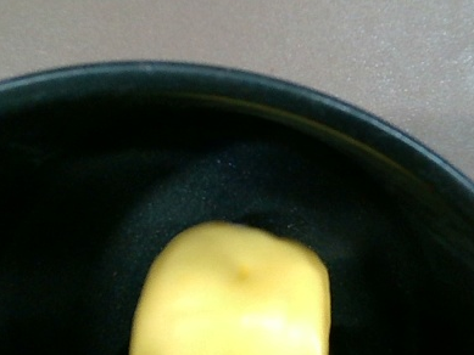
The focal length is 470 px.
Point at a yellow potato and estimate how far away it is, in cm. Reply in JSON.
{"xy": [232, 350], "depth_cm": 11.6}
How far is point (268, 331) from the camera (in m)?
0.117
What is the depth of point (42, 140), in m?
0.120
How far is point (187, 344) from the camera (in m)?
0.116
